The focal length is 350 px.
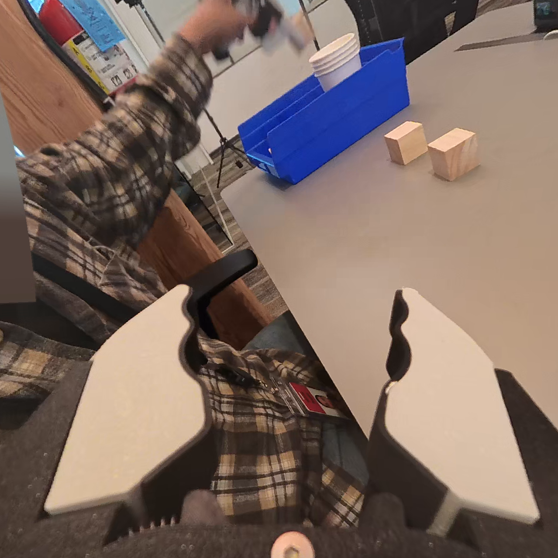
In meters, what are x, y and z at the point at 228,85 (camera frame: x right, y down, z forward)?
(-0.637, -2.444, 4.854)

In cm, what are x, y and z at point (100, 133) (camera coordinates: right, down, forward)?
(-23.7, -18.9, 50.5)

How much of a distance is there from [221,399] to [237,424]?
0.028m

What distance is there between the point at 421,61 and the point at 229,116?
4588 millimetres

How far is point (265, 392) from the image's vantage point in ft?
1.272

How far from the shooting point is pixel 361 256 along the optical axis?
0.402 metres

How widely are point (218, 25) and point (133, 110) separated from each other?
0.185 metres

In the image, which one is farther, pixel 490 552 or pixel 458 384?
pixel 458 384

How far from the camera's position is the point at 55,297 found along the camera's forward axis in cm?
31.4

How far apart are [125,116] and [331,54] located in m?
0.372

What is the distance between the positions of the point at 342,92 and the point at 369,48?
0.556 ft

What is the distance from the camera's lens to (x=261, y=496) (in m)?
0.284

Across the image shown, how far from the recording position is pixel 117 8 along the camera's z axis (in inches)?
166.28

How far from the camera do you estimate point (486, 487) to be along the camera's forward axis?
57mm

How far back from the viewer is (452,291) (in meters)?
0.299

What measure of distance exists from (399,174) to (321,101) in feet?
0.682

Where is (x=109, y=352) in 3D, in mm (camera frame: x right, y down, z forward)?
(-44, 20, 92)

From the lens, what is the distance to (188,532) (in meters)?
0.048

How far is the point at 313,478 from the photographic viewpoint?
1.199 ft
